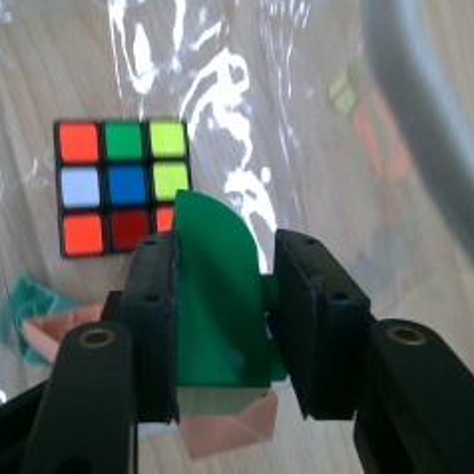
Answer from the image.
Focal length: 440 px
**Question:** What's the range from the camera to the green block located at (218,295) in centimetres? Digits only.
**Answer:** 9.4

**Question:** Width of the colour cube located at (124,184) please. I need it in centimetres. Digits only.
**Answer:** 5.3

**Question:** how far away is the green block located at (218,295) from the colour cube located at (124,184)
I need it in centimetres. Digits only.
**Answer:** 9.5

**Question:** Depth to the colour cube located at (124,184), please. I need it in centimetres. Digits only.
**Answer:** 17.7

